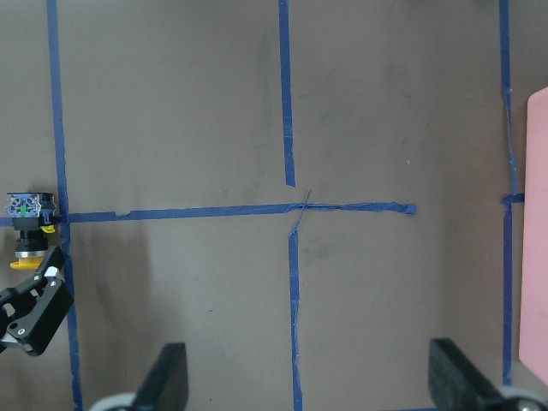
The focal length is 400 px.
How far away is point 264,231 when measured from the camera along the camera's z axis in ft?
1.398

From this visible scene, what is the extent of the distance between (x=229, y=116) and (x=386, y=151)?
6.69 inches

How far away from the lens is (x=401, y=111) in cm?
42.0

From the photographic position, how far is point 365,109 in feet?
1.376

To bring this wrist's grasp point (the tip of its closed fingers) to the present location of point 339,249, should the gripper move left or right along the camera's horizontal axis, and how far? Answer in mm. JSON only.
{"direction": "right", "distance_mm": 57}

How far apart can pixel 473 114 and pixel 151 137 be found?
342 millimetres

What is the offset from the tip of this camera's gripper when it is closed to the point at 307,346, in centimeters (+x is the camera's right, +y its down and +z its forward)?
(2.3, 9.5, 27.5)

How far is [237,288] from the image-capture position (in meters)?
0.430

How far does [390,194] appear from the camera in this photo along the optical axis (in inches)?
16.77

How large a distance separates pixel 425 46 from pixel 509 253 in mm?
240

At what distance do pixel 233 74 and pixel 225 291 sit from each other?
23.0 cm

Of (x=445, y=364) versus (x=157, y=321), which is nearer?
(x=445, y=364)

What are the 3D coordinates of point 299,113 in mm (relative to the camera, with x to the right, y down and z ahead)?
(25, -99, 419)

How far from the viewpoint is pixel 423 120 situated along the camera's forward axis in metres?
0.421

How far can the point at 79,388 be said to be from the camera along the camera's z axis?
0.432 meters

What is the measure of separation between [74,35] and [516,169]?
19.16 inches

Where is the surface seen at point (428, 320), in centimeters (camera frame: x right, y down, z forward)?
(16.8, 12.5, 43.6)

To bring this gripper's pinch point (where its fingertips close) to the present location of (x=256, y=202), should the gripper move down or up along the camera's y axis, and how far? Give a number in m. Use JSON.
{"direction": "up", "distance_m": 0.063}

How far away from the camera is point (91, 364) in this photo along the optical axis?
432 millimetres

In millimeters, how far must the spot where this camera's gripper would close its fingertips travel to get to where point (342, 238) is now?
275

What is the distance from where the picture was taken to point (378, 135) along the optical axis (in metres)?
0.422

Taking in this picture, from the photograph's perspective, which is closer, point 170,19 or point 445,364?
point 445,364

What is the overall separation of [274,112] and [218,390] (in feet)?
1.008

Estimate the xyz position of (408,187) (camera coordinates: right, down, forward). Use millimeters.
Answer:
(143, -20, 426)
